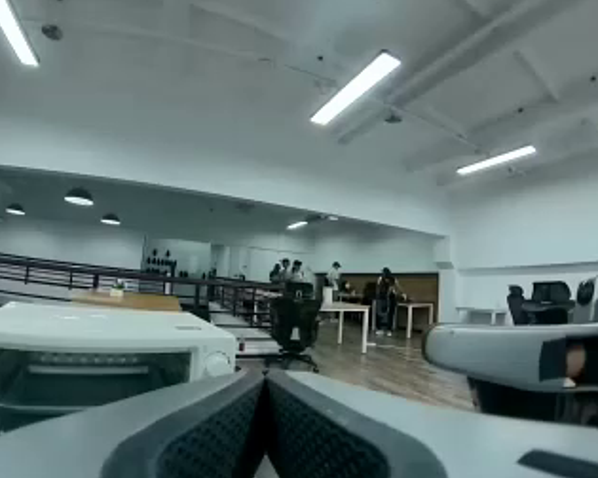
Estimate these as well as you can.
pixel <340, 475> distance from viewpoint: 7 cm.
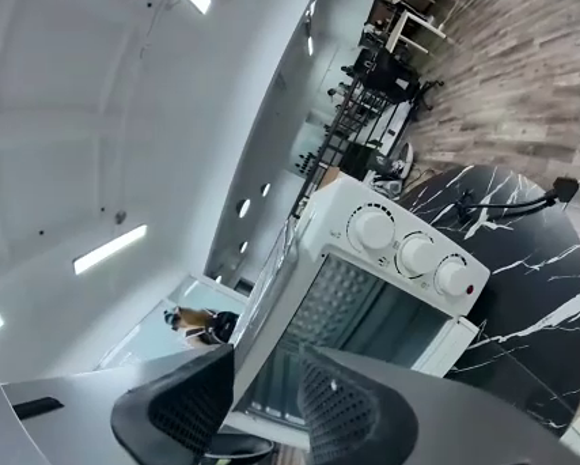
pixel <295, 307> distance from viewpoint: 23 cm.
